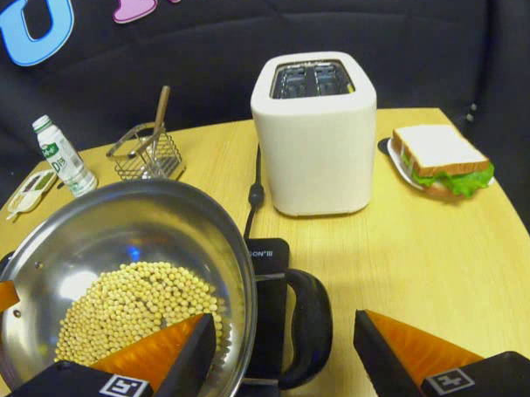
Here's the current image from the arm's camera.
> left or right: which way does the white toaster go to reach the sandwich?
Right
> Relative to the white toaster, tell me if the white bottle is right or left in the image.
Left
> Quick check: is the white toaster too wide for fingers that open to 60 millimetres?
Yes
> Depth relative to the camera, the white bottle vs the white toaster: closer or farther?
Farther
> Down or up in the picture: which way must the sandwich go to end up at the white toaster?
Up
